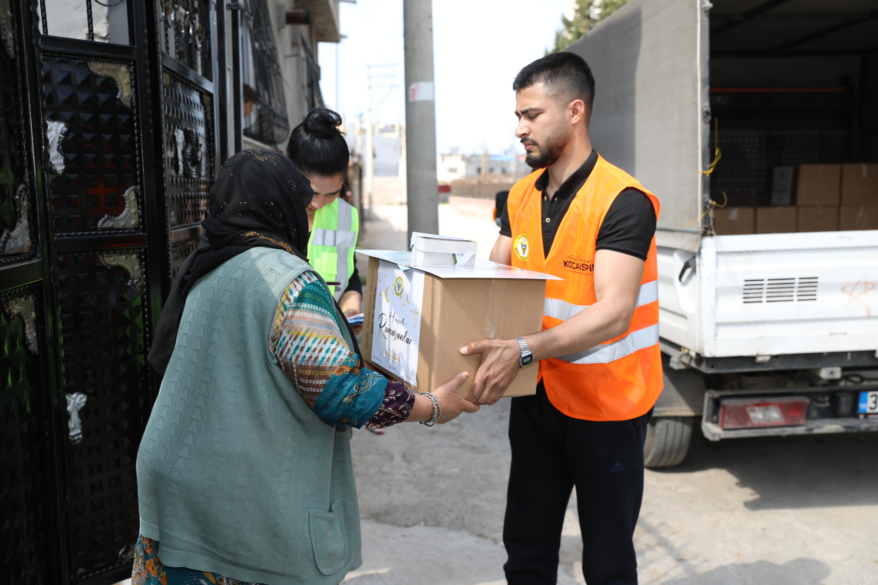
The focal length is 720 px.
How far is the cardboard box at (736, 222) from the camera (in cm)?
514.1
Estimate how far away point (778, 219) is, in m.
5.211
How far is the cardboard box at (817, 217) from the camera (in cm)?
532.0
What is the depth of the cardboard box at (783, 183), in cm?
607.8
